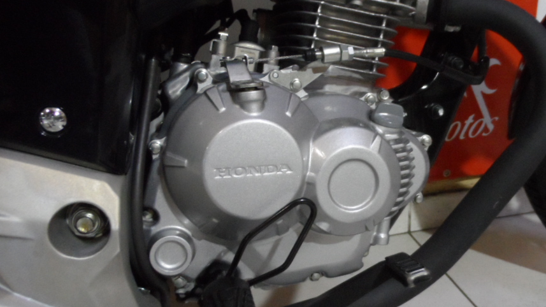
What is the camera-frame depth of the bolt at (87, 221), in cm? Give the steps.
Edge pixels: (66, 221), (107, 221)
True size across the view ≈ 3.5 cm
Apparent size = 107 − 66 = 41 px
Focal length ≈ 450 px
Distance from the camera = focal length × true size / apparent size = 450 × 3.5 / 41 = 38.4 cm
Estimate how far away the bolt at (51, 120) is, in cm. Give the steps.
Edge pixels: (39, 120), (67, 120)
True size across the view ≈ 2.2 cm
Apparent size = 67 − 39 = 28 px
Distance from the camera = focal length × true size / apparent size = 450 × 2.2 / 28 = 35.4 cm
